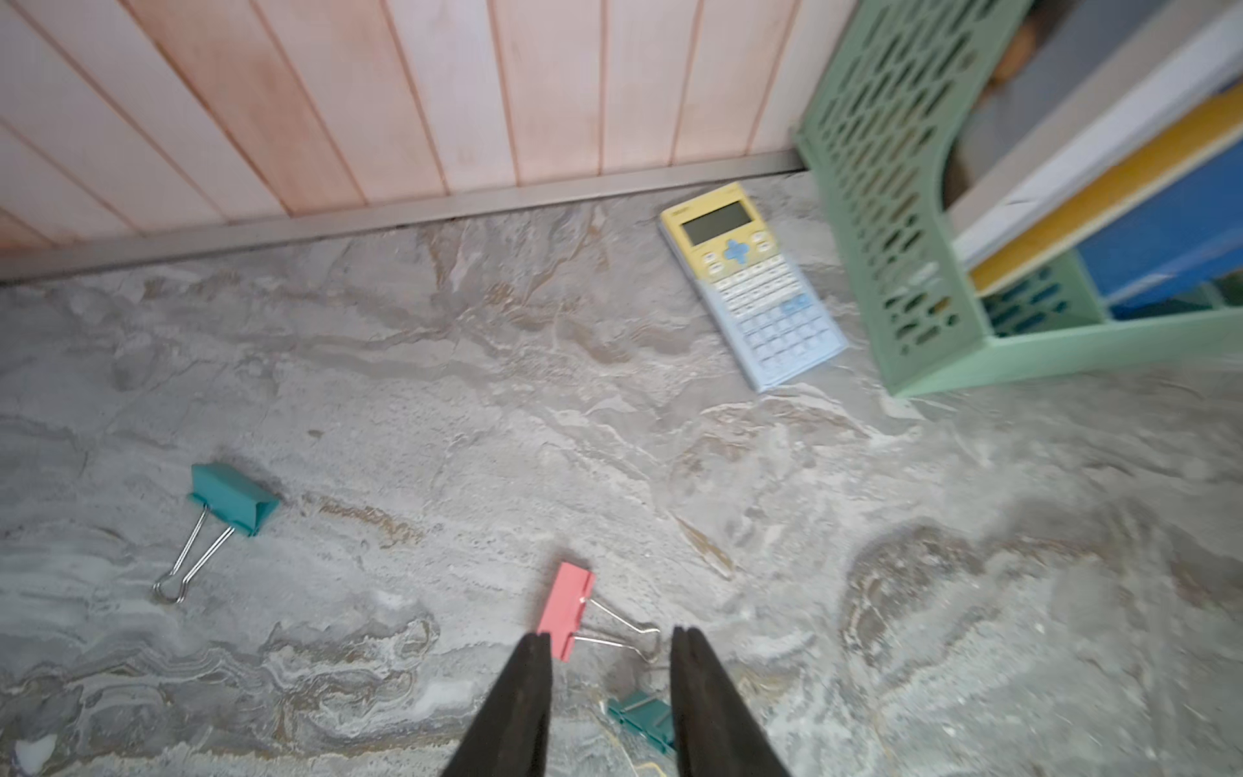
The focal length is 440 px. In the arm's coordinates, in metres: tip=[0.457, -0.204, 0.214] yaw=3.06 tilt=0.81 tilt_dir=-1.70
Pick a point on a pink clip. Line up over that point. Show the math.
Pink clip: at (566, 608)
Where the gripper would land: (594, 589)
Gap right in the image ≈ -0.017 m
Gap up in the image ≈ -0.009 m
Image right, in the arm's axes = (cos(yaw), sin(yaw)) = (cos(3.06), sin(3.06)) = (-0.997, 0.082)
Image up, in the arm's axes = (-sin(yaw), cos(yaw)) = (-0.082, -0.997)
Move = gap right × image right + gap up × image up = -0.017 × (-0.997, 0.082) + (-0.009) × (-0.082, -0.997) = (0.018, 0.008) m
New position = tip + move = (0.457, -0.204) + (0.018, 0.008) = (0.475, -0.196) m
Length of the move = √(0.018² + 0.008²) = 0.01970 m
Already lined up (within 0.02 m)? 0.01970 < 0.02, so yes
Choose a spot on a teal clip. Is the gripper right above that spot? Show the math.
Teal clip: at (642, 719)
Where the gripper would land: (594, 589)
Gap right in the image ≈ 0.028 m
Gap up in the image ≈ -0.062 m
Image right, in the arm's axes = (cos(yaw), sin(yaw)) = (cos(3.06), sin(3.06)) = (-0.997, 0.082)
Image up, in the arm's axes = (-sin(yaw), cos(yaw)) = (-0.082, -0.997)
Move = gap right × image right + gap up × image up = 0.028 × (-0.997, 0.082) + (-0.062) × (-0.082, -0.997) = (-0.023, 0.064) m
New position = tip + move = (0.457, -0.204) + (-0.023, 0.064) = (0.434, -0.140) m
Length of the move = √((-0.023)² + 0.064²) = 0.068 m
Lined up (within 0.02 m)? 0.068 ≥ 0.02, so no
